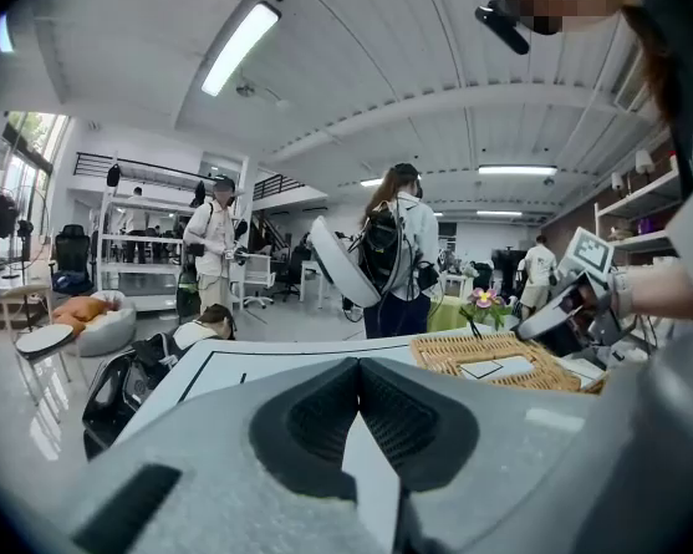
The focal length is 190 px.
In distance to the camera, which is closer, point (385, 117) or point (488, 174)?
point (385, 117)

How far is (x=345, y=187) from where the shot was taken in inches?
186.20

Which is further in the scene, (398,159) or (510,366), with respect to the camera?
(398,159)

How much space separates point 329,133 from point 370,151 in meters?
0.966

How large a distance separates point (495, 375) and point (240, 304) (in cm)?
332.5

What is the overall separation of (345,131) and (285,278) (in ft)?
9.689

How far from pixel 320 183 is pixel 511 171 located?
414.7cm

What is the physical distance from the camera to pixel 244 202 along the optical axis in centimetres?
303.8

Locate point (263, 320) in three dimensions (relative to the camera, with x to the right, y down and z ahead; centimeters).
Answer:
(-121.2, 64.1, 261.0)

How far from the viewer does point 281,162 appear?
339.6cm

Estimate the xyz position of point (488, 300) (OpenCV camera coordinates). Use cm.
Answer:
(35.3, 6.4, 39.8)

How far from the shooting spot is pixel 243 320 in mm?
2478

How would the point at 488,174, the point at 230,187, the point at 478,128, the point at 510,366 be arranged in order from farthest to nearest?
the point at 488,174 → the point at 478,128 → the point at 230,187 → the point at 510,366

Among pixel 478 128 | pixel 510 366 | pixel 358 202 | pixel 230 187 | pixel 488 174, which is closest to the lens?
pixel 510 366

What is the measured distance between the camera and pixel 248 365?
305 mm

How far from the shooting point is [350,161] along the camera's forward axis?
342.4 cm

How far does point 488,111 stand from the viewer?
1.451 meters

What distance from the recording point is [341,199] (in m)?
5.070

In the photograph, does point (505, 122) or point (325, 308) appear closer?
point (505, 122)

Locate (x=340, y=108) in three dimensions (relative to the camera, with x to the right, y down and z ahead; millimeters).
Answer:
(-113, -2249, 1982)

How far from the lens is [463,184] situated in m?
3.534

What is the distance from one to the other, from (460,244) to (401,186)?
4.507 m

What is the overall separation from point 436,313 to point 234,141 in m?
4.089
